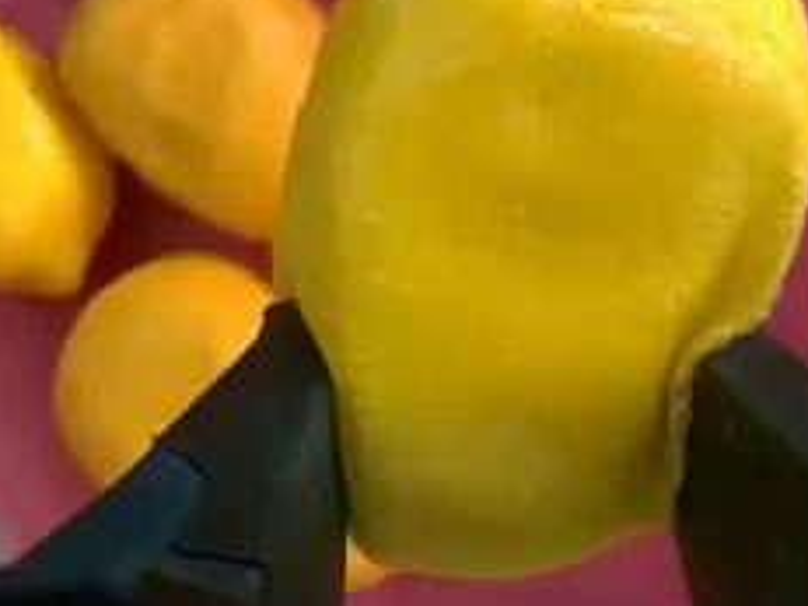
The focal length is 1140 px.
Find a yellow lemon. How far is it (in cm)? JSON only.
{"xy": [547, 194], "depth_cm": 9.0}
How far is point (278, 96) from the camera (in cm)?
22.7
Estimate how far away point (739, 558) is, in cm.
8.2
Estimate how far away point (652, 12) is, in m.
0.089
